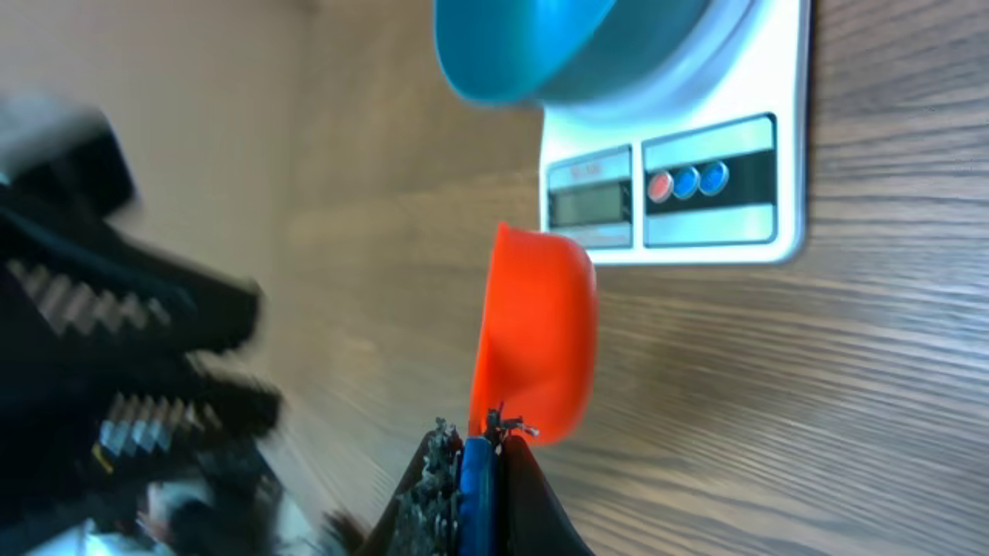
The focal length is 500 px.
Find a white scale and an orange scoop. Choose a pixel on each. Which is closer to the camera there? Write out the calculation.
White scale: at (674, 169), depth ≈ 24.7 cm
Orange scoop: at (533, 372), depth ≈ 12.0 cm
Depths: 12.0 < 24.7
Closer: orange scoop
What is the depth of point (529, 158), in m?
0.369
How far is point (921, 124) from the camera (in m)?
0.187
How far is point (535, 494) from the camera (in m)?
0.068
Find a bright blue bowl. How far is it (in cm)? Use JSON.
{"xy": [544, 51], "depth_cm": 30.1}
